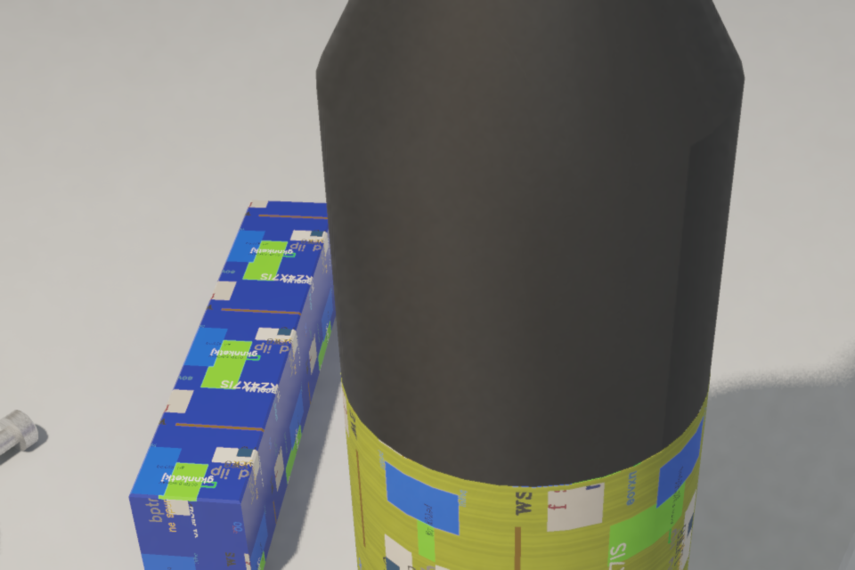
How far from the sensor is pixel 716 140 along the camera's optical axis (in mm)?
265

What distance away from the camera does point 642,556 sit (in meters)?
0.320

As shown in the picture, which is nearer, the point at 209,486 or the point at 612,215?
the point at 612,215

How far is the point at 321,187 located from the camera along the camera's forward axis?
69.0 centimetres

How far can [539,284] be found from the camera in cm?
26.4

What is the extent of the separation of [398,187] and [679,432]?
9.2 cm

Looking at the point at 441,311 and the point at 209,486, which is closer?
the point at 441,311

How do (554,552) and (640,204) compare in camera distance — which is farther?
(554,552)

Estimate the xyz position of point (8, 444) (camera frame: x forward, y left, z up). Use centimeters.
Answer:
(53.0, 16.1, -6.1)

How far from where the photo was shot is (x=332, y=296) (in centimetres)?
59.3

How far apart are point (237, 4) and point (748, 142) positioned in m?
0.342

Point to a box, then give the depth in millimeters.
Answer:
[240, 398], 489 millimeters

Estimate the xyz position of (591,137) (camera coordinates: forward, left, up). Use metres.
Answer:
(0.250, -0.030, 0.027)

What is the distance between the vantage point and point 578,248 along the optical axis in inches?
10.22

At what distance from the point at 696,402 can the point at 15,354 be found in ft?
1.202

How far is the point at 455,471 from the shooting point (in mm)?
297

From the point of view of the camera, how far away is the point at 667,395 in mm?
294

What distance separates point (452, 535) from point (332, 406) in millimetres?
249
